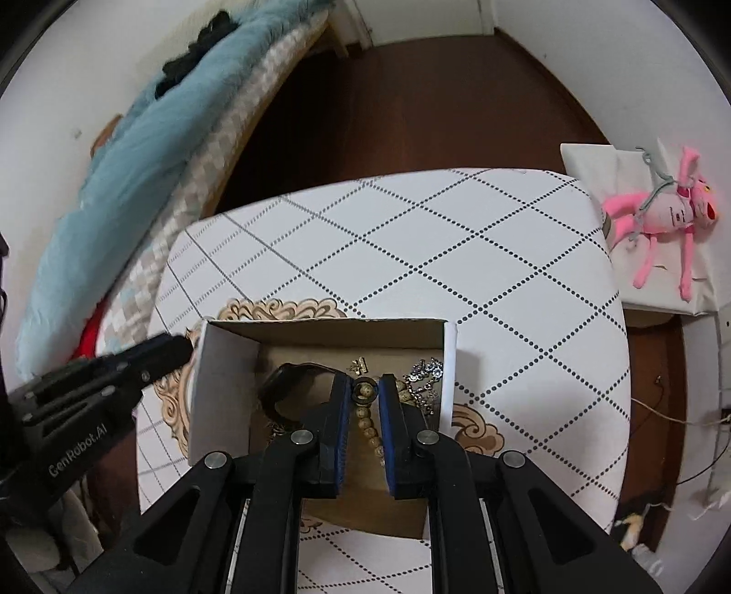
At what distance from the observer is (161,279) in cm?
35.1

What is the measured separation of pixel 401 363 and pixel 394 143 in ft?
3.040

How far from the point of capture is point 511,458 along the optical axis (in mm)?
60

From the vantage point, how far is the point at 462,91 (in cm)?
88.2

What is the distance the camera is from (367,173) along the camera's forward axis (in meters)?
0.867

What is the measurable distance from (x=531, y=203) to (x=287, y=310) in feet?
0.810

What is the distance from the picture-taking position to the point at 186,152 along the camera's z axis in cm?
39.8

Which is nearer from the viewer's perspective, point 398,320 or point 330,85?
point 398,320

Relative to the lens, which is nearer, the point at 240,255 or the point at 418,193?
the point at 418,193

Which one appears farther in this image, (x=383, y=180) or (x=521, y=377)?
(x=383, y=180)

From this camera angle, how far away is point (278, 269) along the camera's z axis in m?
0.274

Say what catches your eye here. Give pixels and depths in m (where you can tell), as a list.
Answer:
- patterned table (457, 256): 0.219 m
- beige bead bracelet (368, 429)
- white box (589, 160)
- black band (292, 372)
- small black ring (365, 392)
- open cardboard box (219, 393): 0.197 m

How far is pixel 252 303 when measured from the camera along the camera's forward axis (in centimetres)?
27.2

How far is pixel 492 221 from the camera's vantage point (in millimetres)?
218

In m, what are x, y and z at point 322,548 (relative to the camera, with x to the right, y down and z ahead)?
(-0.034, 0.203, 0.175)

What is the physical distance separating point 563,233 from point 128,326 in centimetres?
58.2

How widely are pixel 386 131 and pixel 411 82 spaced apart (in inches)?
16.71

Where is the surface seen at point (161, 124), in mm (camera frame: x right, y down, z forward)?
(-383, -353, 340)
